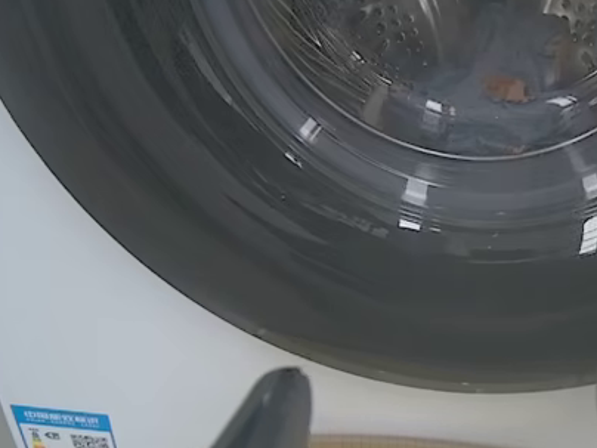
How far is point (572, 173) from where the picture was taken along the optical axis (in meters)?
0.380

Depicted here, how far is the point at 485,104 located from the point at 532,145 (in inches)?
1.37

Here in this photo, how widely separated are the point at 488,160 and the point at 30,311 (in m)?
0.283

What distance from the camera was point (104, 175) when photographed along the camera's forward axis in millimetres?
377

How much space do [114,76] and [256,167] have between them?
77 mm

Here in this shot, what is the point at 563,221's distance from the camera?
1.236ft

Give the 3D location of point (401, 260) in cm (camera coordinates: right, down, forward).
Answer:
(5.5, 2.0, 38.8)

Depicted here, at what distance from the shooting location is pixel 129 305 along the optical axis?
17.88 inches

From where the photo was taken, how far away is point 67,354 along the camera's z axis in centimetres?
48.3

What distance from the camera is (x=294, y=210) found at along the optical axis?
38.9 centimetres

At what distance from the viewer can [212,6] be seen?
36.7 centimetres

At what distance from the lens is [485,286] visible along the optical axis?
1.238 ft

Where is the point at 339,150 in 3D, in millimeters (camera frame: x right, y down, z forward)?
(23, -39, 399)

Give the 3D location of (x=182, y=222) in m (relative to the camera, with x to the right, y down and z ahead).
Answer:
(-0.056, 0.000, 0.387)

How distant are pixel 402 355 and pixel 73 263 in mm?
193

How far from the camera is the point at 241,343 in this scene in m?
0.457

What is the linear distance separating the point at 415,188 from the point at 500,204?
4.8 centimetres

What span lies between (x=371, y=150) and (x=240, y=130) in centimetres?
7.1
